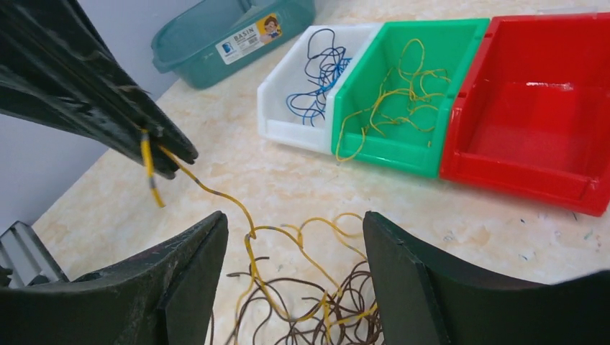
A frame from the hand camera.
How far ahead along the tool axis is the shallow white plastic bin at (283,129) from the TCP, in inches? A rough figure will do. 9 in ahead.
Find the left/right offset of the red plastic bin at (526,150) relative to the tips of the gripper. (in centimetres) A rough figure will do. Roughly 23 cm to the right for the red plastic bin at (526,150).
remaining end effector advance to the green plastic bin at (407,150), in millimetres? Close to 137 mm.
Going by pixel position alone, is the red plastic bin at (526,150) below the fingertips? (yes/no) No.
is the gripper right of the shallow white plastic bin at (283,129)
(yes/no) Yes.
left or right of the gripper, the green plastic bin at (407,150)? Easy: right.
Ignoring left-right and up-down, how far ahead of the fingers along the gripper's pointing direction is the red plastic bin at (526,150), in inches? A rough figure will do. Approx. 5 in.
